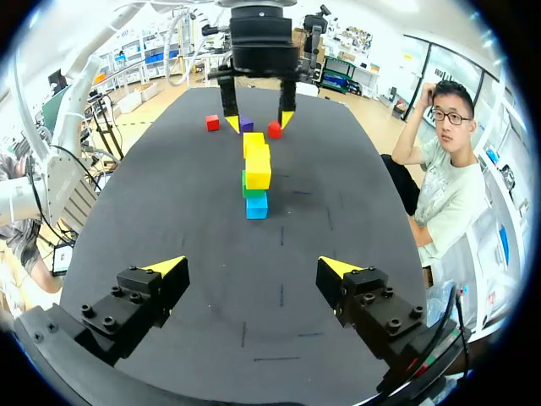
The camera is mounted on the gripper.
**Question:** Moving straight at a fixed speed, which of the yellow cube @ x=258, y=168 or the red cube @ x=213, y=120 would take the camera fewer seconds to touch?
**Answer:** The yellow cube

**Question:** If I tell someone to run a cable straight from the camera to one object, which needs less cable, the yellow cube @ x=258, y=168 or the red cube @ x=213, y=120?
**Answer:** The yellow cube

